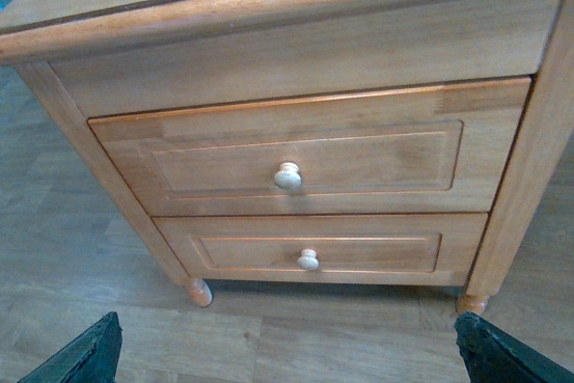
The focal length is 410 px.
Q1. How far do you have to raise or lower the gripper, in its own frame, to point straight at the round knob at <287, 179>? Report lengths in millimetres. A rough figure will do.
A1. Down: 80 mm

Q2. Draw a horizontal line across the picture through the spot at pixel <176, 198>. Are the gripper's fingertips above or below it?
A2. Below

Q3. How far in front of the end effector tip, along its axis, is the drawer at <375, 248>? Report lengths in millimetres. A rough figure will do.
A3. 327 mm

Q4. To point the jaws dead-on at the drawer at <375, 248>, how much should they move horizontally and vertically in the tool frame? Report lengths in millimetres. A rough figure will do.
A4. Right: 138 mm and down: 187 mm

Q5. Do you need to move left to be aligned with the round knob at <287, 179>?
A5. No

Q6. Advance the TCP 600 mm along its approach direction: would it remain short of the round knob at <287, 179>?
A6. No

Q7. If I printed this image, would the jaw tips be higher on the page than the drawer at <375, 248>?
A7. No

